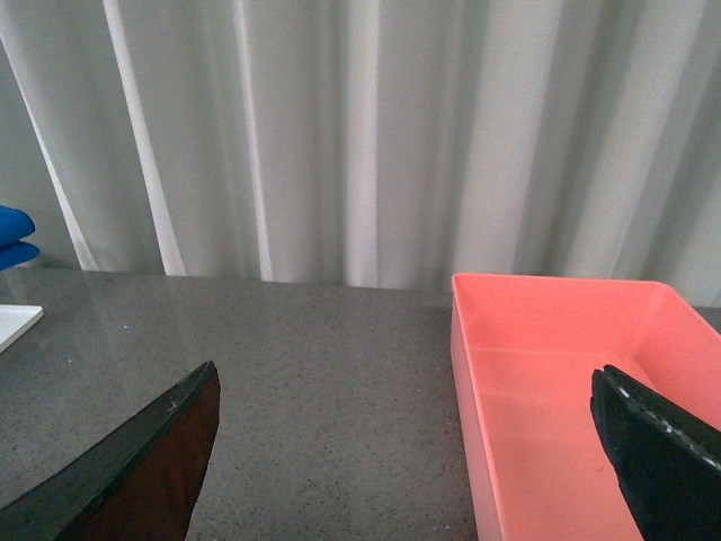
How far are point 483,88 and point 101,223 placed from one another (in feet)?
1.93

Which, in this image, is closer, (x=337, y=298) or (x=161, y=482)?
(x=161, y=482)

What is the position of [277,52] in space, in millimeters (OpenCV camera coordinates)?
(-100, -269, 536)

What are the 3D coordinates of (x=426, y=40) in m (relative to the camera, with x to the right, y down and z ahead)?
(0.077, -0.275, 0.520)

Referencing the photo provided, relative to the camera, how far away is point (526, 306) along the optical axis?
1.714 feet

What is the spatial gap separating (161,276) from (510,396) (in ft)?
1.78

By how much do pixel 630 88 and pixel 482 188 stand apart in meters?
0.20

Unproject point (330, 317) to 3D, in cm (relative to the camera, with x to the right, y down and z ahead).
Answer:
(-4.1, 5.6, 61.2)

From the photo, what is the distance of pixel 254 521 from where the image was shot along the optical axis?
36.1cm

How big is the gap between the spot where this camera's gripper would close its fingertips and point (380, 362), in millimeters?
436

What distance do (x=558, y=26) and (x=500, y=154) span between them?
151 millimetres

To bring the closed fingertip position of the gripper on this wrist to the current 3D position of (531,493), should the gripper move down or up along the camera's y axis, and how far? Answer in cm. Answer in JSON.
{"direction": "down", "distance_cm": 16.4}

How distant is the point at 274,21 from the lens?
1.703 feet

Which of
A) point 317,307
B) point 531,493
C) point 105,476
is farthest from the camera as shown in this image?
point 317,307

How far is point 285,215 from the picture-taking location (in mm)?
644

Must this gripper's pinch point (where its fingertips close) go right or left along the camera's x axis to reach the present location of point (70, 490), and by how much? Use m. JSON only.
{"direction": "left", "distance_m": 0.050}

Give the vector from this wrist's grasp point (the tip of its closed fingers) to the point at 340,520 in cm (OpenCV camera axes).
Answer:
(-2.4, 17.6, 26.2)

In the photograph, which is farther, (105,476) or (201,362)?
(201,362)

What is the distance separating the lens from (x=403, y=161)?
1.934 feet

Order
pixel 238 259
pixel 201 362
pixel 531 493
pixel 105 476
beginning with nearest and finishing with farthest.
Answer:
1. pixel 105 476
2. pixel 531 493
3. pixel 201 362
4. pixel 238 259

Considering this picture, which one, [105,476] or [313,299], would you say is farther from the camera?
[313,299]

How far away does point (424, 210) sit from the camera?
635mm

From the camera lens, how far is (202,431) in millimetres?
91

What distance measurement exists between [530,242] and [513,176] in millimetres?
117

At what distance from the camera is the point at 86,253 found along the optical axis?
2.318 feet

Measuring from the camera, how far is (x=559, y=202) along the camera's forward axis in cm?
63.2

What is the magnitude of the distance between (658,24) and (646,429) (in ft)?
1.88
